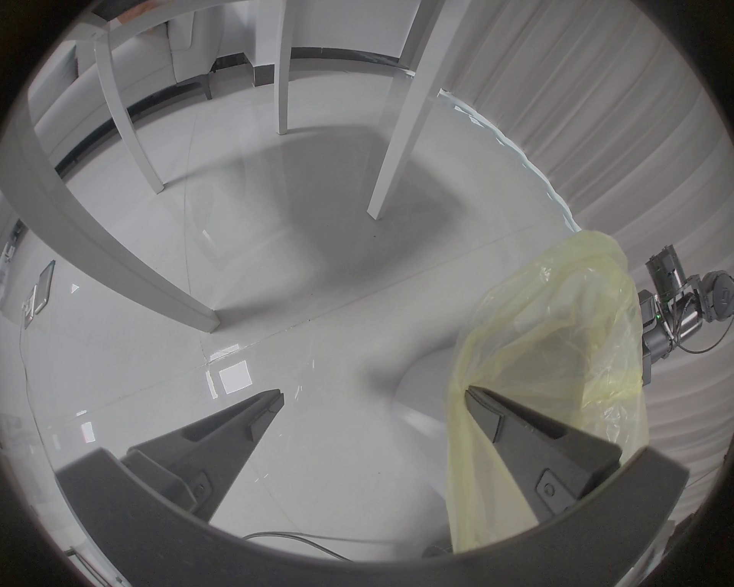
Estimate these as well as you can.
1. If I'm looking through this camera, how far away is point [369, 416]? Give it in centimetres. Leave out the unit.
24.7
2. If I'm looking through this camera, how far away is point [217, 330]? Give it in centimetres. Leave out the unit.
23.6
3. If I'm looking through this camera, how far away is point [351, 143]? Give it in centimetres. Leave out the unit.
44.4
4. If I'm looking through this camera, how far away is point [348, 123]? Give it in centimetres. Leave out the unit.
48.3
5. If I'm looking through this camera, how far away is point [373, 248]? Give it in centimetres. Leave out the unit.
34.0
